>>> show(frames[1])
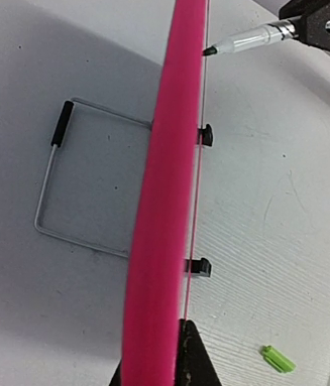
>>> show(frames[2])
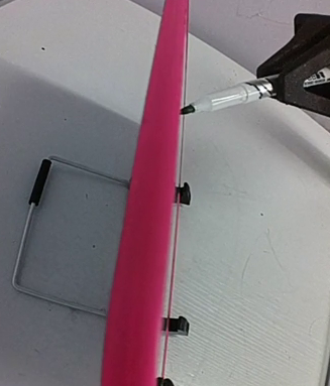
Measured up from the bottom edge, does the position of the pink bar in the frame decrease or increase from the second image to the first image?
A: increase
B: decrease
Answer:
A
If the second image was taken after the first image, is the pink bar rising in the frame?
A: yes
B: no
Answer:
B
